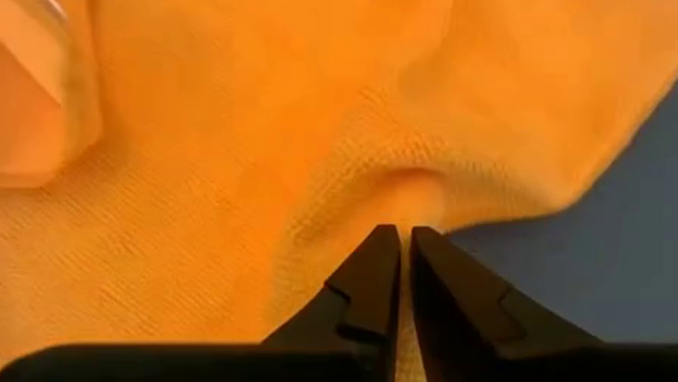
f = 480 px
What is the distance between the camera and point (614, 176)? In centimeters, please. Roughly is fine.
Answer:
It's about 18 cm away.
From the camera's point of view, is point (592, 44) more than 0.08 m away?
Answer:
yes
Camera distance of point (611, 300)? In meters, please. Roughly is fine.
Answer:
Close to 0.18 m.
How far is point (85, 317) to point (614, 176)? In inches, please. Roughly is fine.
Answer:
roughly 8 in
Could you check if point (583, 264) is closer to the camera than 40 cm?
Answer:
yes
